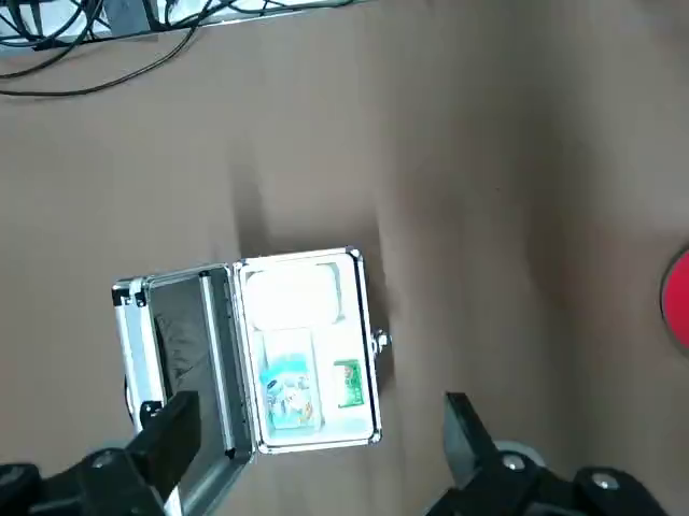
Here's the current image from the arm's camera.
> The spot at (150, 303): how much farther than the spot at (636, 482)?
~27.1 centimeters
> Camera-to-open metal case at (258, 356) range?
~54.7 centimeters
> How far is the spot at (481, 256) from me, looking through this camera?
~62.9 centimeters
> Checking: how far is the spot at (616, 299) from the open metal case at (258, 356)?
~53.5 centimeters
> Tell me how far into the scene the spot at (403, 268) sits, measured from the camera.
~63.3 centimeters
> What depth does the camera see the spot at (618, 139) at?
~61.4 centimeters
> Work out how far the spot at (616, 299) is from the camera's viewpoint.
~62.9 centimeters
